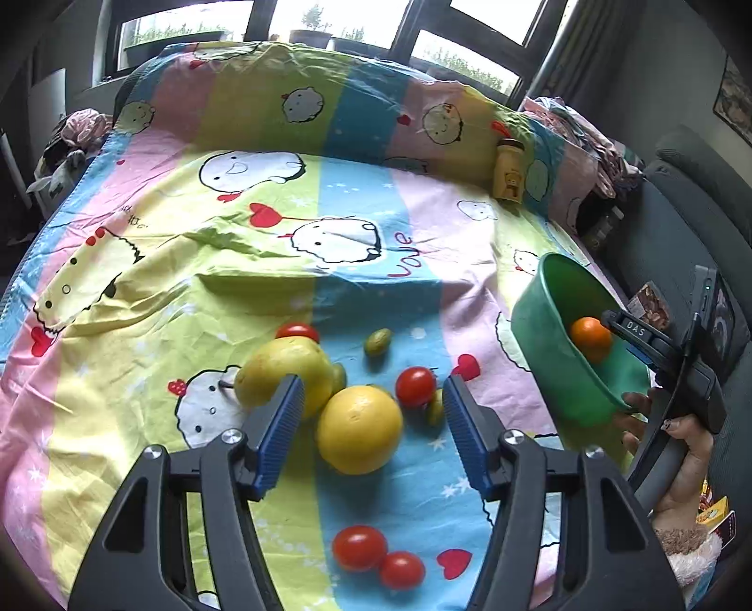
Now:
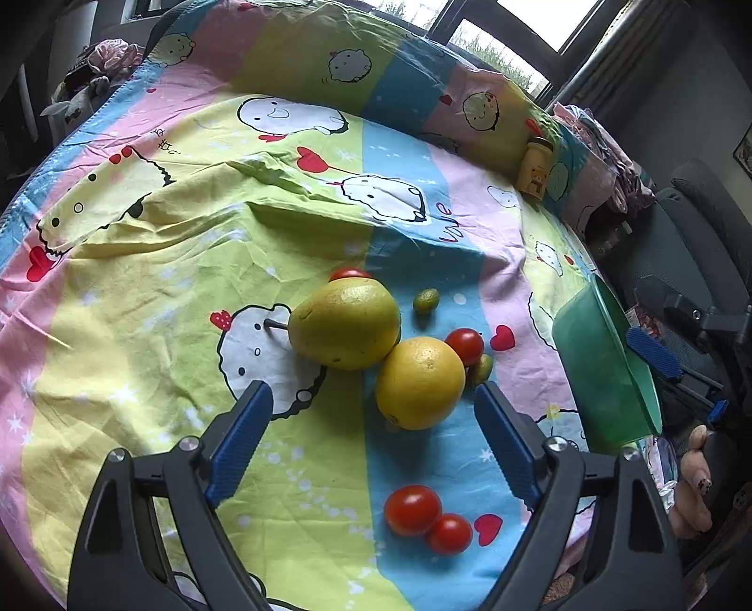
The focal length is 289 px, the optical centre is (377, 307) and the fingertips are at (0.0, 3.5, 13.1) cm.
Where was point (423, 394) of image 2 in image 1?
[349, 445]
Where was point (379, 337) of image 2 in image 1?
[306, 394]
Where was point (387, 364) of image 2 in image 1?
[321, 416]
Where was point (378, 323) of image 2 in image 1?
[302, 381]
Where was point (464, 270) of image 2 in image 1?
[421, 303]
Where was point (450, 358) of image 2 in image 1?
[378, 407]
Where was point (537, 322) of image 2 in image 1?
[505, 344]
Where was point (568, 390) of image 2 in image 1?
[545, 413]
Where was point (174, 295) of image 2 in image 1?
[146, 366]
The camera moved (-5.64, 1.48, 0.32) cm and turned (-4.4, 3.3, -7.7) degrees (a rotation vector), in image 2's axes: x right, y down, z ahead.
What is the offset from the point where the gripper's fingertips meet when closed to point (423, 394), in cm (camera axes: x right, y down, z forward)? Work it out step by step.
Match in image 1: (349, 445)
Lens distortion: small
With the camera's turn undone = (349, 445) rotated by (4.4, -3.3, 7.7) degrees = (317, 414)
Disparity in x = 317 - 423 = -106 px
Pixels from centre = 317 - 377 = -60 px
Depth = (focal length × move right - pixels from centre × move ahead) / disparity = (289 × (-5.64) - (-60) × 0.32) / (-106) = (-1629.96 - (-19.2)) / (-106) = -1610.76 / (-106) = 15.2 cm
Right of the camera ≈ 2.5 cm
Down from the camera ≈ 4.8 cm
From the fingertips = (right, down, depth) - fingertips = (2.5, 4.8, 15.2) - (0.0, 3.5, 13.1) = (2.5, 1.3, 2.1) cm
Would closing now pinch that exact spot? no
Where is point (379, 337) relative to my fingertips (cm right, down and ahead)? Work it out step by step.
Match in image 1: (306, 394)
Lens distortion: small
With the camera's turn undone = (306, 394) rotated by (4.4, -3.3, 7.7) degrees = (280, 360)
Disparity in x = 280 - 379 = -99 px
Pixels from centre = 280 - 377 = -97 px
Depth = (focal length × move right - pixels from centre × move ahead) / disparity = (289 × (-5.64) - (-97) × 0.32) / (-99) = (-1629.96 - (-31.04)) / (-99) = -1598.92 / (-99) = 16.2 cm
Right of the camera = (x - centre x) × depth / focal length = (379 - 377) × 16.2 / 289 = 0.1 cm
Down from the camera = (y - centre y) × depth / focal length = (337 - 307) × 16.2 / 289 = 1.7 cm
From the fingertips = (right, down, depth) - fingertips = (0.1, 1.7, 16.2) - (0.0, 3.5, 13.1) = (0.1, -1.8, 3.1) cm
Would closing now pinch that exact spot? no
